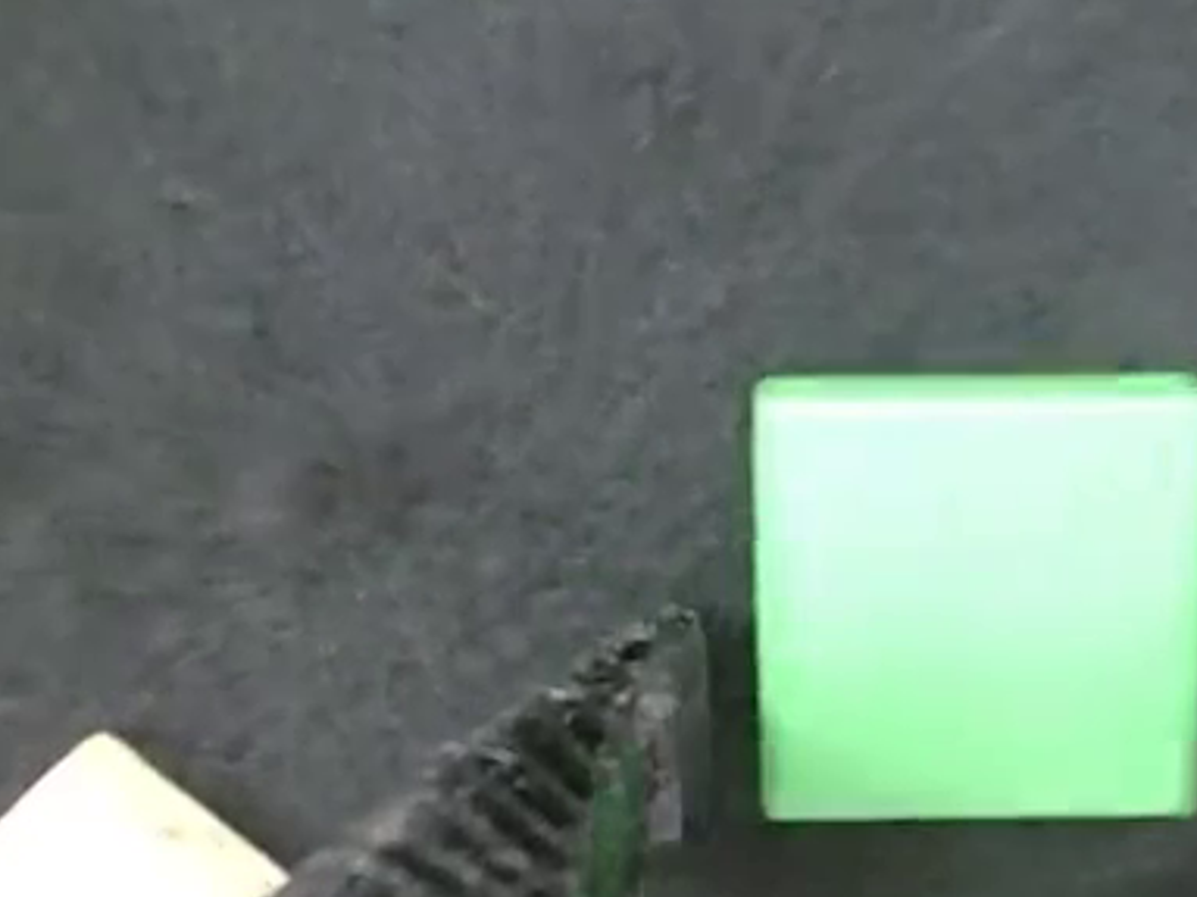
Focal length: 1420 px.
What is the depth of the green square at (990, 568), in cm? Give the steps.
Actual size ≈ 3.6 cm
Opposite edges: (990, 379), (990, 817)
Size in pixels = 817 - 379 = 438 px
Distance = focal length * actual size / size in pixels = 1420 * 3.6 / 438 = 11.7 cm
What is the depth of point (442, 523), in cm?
11.8
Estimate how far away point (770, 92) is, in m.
0.11
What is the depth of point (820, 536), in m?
0.11
